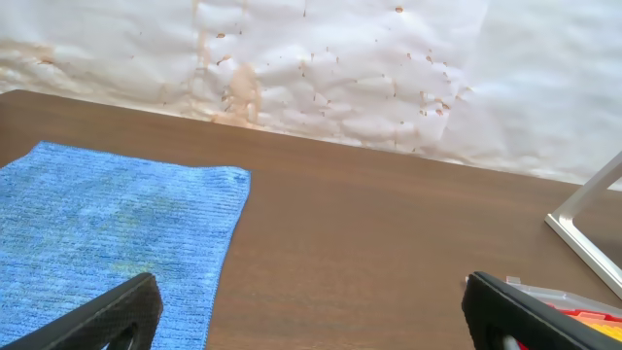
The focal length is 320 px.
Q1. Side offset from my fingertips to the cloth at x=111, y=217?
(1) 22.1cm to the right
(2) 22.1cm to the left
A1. 2

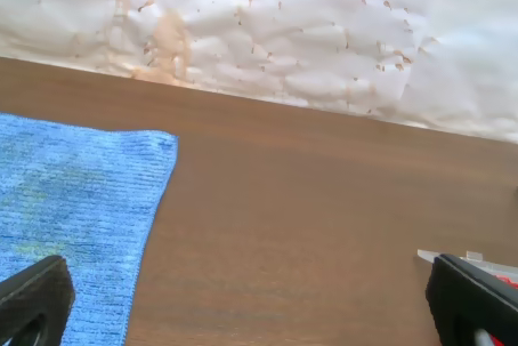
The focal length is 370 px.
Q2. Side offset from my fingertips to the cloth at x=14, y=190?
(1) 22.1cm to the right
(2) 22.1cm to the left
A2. 2

